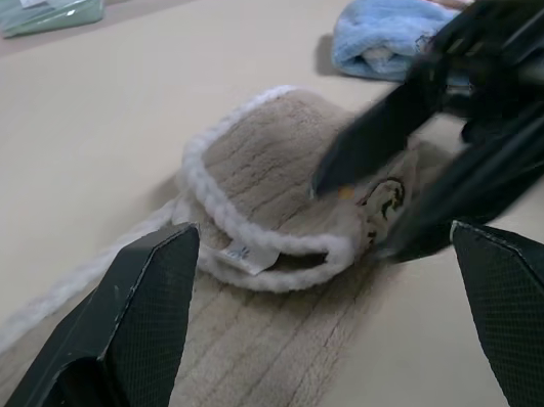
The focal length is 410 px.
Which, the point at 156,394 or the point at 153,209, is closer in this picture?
the point at 156,394

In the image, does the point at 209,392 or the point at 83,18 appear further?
the point at 83,18

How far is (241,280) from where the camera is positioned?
165 millimetres

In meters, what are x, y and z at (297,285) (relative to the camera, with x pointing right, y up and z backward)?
(0.010, -0.033, -0.161)

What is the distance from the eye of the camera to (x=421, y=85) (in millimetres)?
178

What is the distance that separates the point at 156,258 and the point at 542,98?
13.0 cm

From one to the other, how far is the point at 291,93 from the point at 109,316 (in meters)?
0.205

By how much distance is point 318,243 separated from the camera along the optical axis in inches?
6.39

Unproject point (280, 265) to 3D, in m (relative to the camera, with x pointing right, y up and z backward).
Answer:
(0.004, -0.026, -0.169)

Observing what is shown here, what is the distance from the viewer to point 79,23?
48.3 cm

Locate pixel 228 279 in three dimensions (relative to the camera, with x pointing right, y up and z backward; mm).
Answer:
(-17, -31, -167)

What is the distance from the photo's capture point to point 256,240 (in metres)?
0.170

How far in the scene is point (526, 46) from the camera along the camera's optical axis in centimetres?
12.7

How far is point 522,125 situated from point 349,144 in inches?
2.51

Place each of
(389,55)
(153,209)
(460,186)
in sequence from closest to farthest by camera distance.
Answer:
(460,186) < (153,209) < (389,55)

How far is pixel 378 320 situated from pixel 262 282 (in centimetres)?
4.9

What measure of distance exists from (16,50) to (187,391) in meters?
0.428

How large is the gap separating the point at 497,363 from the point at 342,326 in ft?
0.268

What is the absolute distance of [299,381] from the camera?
0.461 feet

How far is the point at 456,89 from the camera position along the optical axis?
16.5 centimetres

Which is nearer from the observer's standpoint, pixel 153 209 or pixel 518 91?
pixel 518 91

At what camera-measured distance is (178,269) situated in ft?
0.293

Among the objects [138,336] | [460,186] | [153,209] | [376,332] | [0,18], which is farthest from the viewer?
[0,18]
